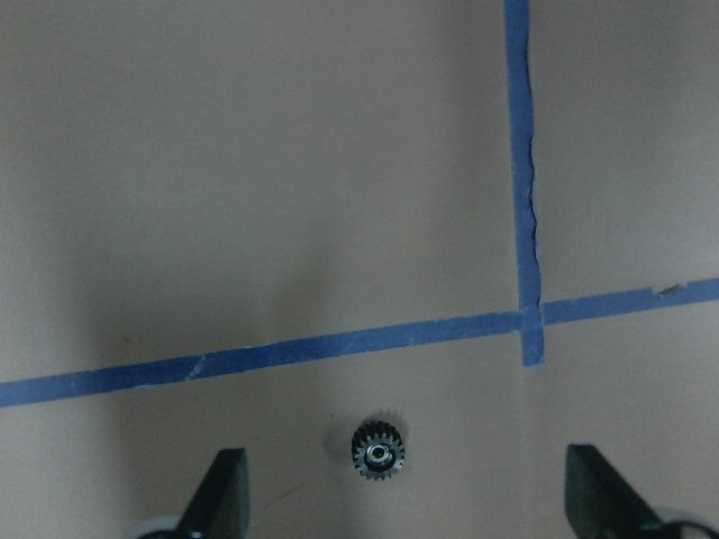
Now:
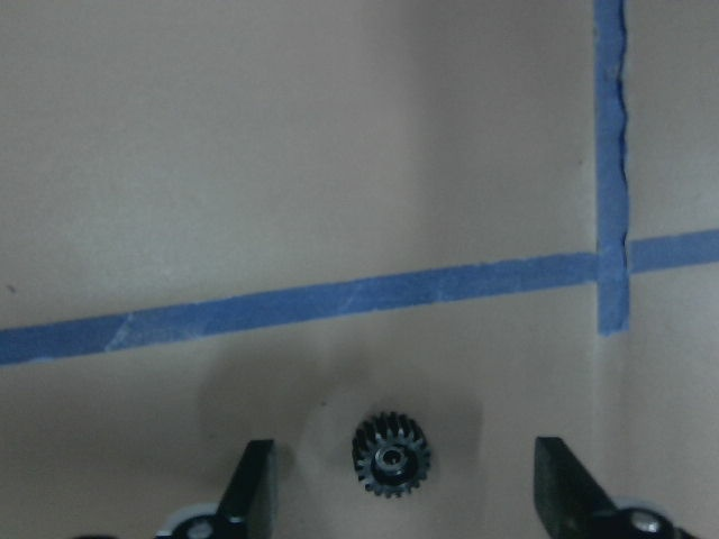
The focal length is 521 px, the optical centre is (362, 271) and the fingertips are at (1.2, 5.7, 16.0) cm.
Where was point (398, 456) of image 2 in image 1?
[383, 451]
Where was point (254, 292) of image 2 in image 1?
[286, 340]
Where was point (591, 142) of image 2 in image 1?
[511, 238]
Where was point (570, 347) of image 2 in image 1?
[502, 376]
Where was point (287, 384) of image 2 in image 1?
[307, 402]
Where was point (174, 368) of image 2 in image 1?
[232, 392]
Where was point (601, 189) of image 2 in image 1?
[520, 269]
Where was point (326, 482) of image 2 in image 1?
[332, 469]
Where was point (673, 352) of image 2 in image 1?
[579, 380]
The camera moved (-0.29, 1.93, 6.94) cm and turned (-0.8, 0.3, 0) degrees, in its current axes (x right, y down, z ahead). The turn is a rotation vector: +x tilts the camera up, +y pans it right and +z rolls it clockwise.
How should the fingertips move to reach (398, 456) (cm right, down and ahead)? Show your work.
In image 1: (383, 451)
Lens distortion: small
Corrected for the turn = (383, 451) rotated by (0.8, -0.3, 0) degrees = (380, 443)
Shift in x = 380 - 398 = -18 px
Pixels from centre = 380 - 362 = 18 px
Depth = (focal length · move right - pixels from centre · move ahead) / shift = (521 · (-0.29) - 18 · 6.94) / (-18) = (-151.09 - 124.92) / (-18) = -276.01 / (-18) = 15.3 cm
Right of the camera = (x - centre x) · depth / focal length = (398 - 362) · 15.3 / 521 = 1.1 cm
Down from the camera = (y - centre y) · depth / focal length = (456 - 271) · 15.3 / 521 = 5.4 cm
Offset = (right, down, depth) - fingertips = (1.1, 5.4, 15.3) - (1.2, 5.7, 16.0) = (-0.1, -0.3, -0.7) cm
Between the fingers? yes
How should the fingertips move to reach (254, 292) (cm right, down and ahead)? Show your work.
In image 1: (286, 340)
Lens distortion: small
Corrected for the turn = (286, 340) rotated by (0.8, -0.3, 0) degrees = (283, 333)
Shift in y = 333 - 292 = 41 px
Pixels from centre = 333 - 271 = 62 px
Depth = (focal length · move down - pixels from centre · move ahead) / shift = (521 · 1.93 - 62 · 6.94) / 41 = (1005.53 - 430.28) / 41 = 575.25 / 41 = 14.0 cm
Right of the camera = (x - centre x) · depth / focal length = (254 - 362) · 14.0 / 521 = -2.9 cm
Down from the camera = (y - centre y) · depth / focal length = (292 - 271) · 14.0 / 521 = 0.6 cm
Offset = (right, down, depth) - fingertips = (-2.9, 0.6, 14.0) - (1.2, 5.7, 16.0) = (-4.1, -5.1, -2.0) cm
Between the fingers? no
